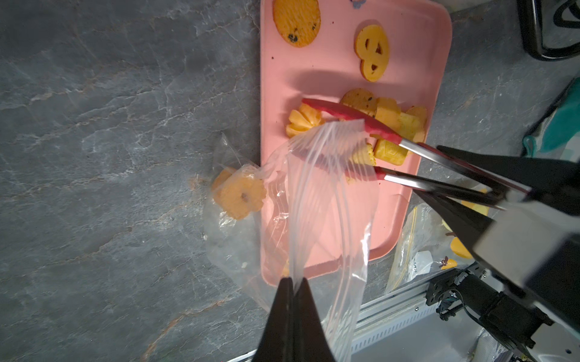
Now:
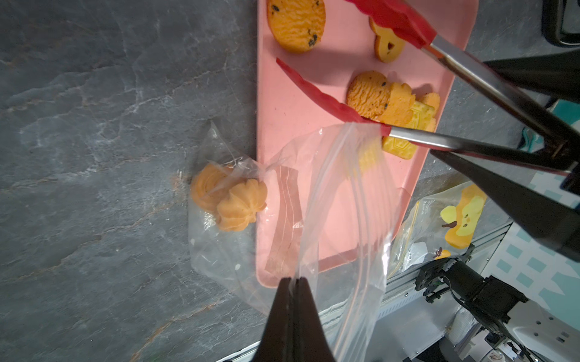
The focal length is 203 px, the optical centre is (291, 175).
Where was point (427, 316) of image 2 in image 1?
[445, 338]
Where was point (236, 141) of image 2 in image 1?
[243, 149]
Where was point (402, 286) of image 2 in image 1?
[411, 300]
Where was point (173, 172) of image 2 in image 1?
[191, 174]
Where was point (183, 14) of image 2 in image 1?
[204, 51]
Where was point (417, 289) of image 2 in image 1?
[428, 303]
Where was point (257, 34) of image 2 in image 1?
[260, 63]
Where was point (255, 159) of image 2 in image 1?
[258, 165]
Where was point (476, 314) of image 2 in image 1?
[493, 333]
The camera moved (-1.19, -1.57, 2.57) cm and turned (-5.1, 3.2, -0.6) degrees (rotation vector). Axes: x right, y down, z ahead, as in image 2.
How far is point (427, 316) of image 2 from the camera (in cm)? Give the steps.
In image 1: (445, 338)
Lens distortion: small, but non-square pixels can throw off triangulation
Estimated depth ≈ 62.1 cm
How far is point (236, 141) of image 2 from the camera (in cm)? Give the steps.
In image 1: (243, 149)
Lens distortion: small
Without the rotation = (243, 149) rotated by (5.1, -3.2, 0.6) degrees = (230, 129)
Parallax in y = 129 - 141 = -12 px
Pixels from centre = 129 - 175 = -46 px
Depth = (focal length * move down - pixels from centre * move ahead) / parallax = (203 * (-1.57) - (-46) * 2.57) / (-12) = (-318.71 - (-118.22)) / (-12) = -200.49 / (-12) = 16.7 cm
